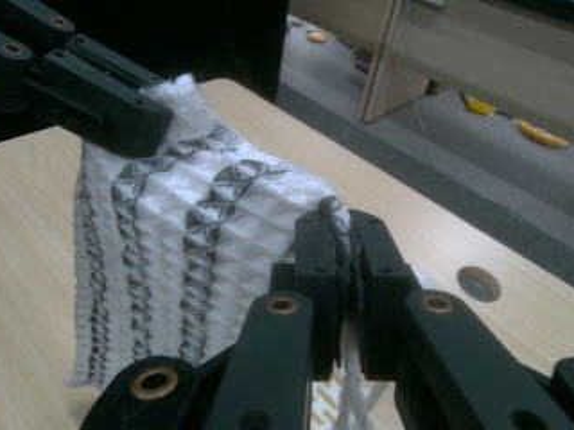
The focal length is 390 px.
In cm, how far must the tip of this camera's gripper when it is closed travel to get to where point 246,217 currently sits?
2.6

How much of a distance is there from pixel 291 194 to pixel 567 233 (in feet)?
5.748

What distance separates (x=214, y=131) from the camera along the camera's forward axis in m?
0.136

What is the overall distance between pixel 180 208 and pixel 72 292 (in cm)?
30.4

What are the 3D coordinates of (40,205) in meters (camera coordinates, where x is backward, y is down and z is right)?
(-0.443, -0.011, -0.276)

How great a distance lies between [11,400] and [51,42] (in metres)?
0.283

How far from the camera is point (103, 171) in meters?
0.137

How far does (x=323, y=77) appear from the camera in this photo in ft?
7.371

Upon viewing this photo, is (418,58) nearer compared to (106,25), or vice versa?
(106,25)

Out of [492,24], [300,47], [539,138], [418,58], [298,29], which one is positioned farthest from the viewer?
[298,29]

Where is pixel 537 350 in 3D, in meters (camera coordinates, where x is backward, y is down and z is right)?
(-0.372, 0.133, 0.245)

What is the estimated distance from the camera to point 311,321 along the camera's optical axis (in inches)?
2.53

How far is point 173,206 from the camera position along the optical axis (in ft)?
0.415

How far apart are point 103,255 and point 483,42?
1612mm

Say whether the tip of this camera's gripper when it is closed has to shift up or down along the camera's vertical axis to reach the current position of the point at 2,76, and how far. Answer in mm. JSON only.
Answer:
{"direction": "up", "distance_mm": 48}

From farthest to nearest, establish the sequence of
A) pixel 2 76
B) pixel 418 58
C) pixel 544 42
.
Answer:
1. pixel 418 58
2. pixel 544 42
3. pixel 2 76

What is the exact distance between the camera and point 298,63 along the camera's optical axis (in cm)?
235.7

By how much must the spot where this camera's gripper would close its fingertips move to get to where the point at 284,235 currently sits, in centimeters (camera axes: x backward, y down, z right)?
(-0.3, 0.0, -1.3)

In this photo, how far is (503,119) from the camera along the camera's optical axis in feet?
6.965

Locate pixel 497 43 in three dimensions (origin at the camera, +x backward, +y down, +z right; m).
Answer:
(-1.371, -0.617, 0.759)

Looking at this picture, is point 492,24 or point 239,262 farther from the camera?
point 492,24

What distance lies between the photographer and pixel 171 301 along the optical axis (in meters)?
0.145

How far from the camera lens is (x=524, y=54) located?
132.7 centimetres

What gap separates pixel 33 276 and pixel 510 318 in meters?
0.477

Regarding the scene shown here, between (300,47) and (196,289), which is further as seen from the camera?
(300,47)

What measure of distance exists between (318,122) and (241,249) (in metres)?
1.824

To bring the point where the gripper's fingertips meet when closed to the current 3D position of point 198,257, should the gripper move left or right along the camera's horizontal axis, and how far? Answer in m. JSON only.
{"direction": "left", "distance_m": 0.041}
